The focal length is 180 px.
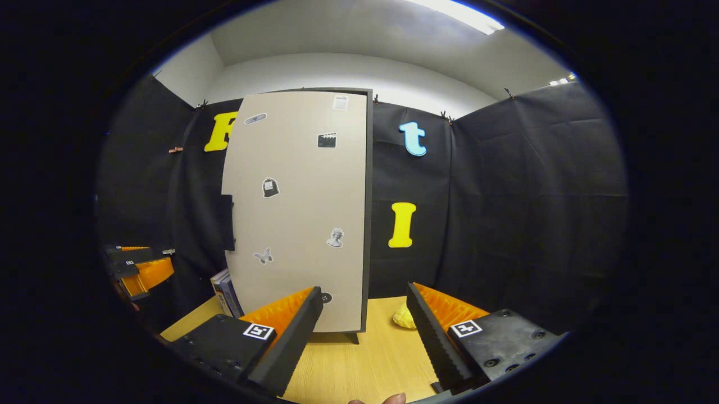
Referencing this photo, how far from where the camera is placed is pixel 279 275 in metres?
0.339

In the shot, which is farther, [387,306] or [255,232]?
[387,306]

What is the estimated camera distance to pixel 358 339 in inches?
16.76

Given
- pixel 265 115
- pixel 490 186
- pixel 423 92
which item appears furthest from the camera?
pixel 423 92

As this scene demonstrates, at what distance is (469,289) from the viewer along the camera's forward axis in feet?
2.232

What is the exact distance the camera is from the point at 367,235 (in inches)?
14.51

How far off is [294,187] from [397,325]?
611 mm

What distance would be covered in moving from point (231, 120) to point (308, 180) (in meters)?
0.867

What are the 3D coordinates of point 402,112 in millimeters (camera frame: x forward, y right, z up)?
(894, 247, 619)

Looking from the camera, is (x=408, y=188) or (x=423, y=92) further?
(x=423, y=92)

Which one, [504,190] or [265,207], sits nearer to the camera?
[265,207]

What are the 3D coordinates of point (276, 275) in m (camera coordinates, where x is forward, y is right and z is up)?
(0.338, -0.185, -0.174)

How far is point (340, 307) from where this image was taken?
0.371 m

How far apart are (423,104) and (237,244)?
4.333 ft

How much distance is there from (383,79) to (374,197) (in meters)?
1.001

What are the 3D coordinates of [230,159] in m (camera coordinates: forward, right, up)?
(0.317, -0.296, 0.120)

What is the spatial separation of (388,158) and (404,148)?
0.376ft

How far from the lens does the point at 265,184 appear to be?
1.091ft

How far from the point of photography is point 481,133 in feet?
2.244

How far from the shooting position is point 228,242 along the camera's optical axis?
31.4cm

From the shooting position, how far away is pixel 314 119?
0.349 meters

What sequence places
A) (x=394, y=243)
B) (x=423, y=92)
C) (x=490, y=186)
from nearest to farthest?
(x=490, y=186) → (x=394, y=243) → (x=423, y=92)

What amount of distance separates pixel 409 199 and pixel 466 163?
0.393 metres
